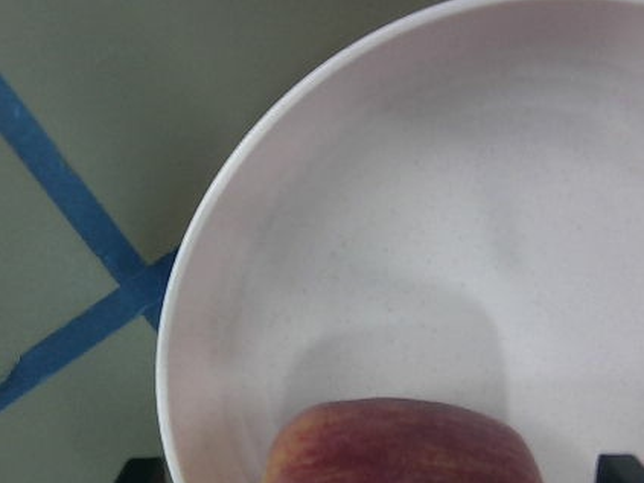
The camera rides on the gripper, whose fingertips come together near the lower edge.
How far ahead of the fingertips is the plate at pixel (519, 212), measured along the gripper's pointing direction? Reply in plain English.
Answer: Around 5.1 cm to go.
Does the end effector need a leftward or rightward shift to align with the plate at pixel (519, 212)? Reply in plain English.
Answer: That's right.
in gripper frame, up/down to the plate at pixel (519, 212)? Reply in plain English.
Answer: Move 5.4 cm up.
